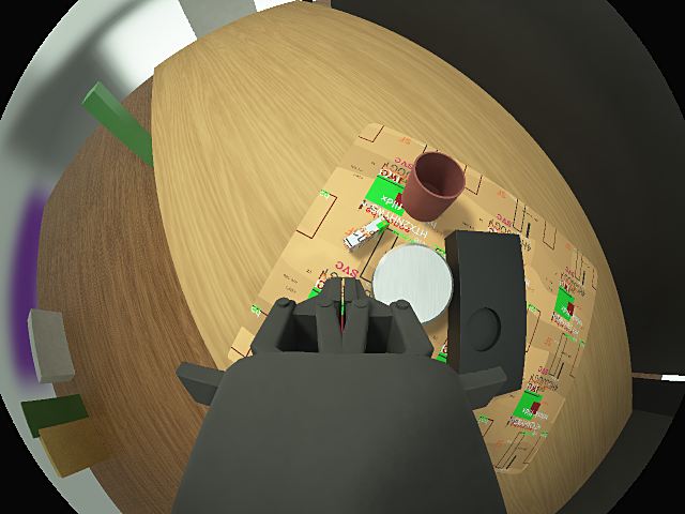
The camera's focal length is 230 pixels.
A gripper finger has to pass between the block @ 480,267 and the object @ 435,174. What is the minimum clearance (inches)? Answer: 1
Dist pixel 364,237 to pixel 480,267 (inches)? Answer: 5
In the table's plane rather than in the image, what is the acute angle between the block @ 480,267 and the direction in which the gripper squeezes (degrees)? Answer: 90
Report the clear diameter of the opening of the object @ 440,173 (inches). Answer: 2
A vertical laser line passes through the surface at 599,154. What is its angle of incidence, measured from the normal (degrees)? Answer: 90
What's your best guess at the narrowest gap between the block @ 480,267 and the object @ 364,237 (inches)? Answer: 3
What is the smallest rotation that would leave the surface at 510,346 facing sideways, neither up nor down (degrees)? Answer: 90
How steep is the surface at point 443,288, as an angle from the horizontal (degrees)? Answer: 0
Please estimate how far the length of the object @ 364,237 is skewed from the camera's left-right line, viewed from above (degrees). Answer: 33
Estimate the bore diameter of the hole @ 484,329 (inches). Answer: 2
